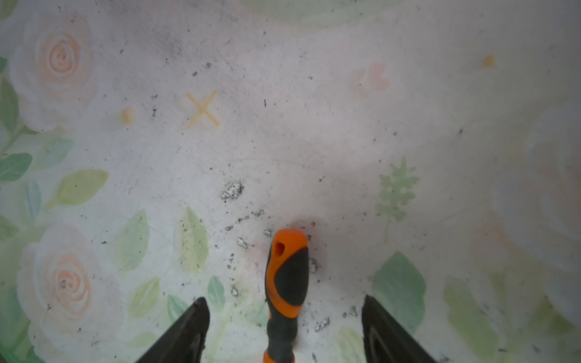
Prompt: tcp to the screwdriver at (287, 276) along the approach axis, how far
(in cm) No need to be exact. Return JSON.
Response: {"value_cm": 2}

